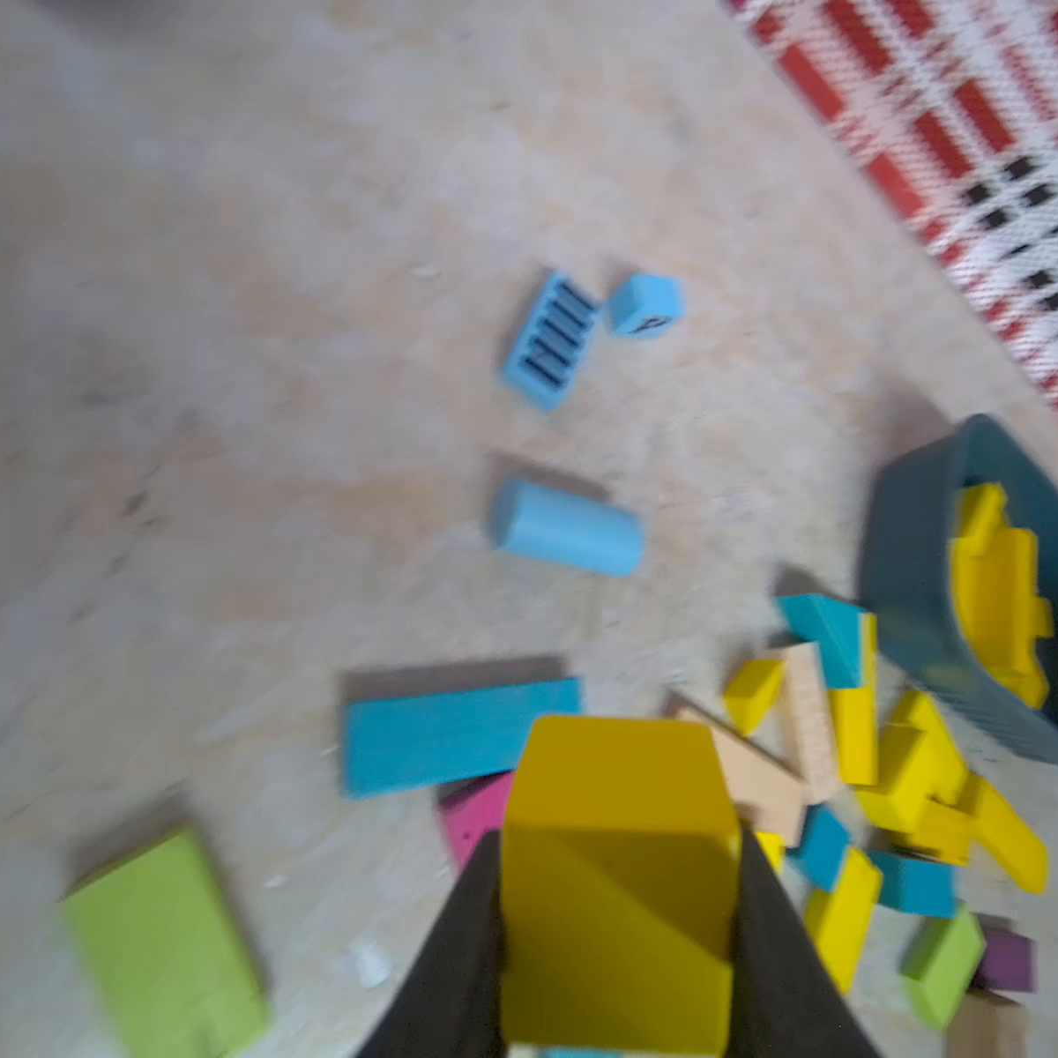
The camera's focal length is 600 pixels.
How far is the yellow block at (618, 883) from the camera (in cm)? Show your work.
True size ≈ 3.0 cm
Opposite edges: (502, 879), (736, 889)
Apparent size = √((736 − 502)² + (889 − 879)²) = 234 px
Depth = focal length × true size ÷ apparent size = 600 × 3.0 ÷ 234 = 7.7 cm
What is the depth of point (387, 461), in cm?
23.3
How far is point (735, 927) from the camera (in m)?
0.077
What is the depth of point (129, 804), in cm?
17.5
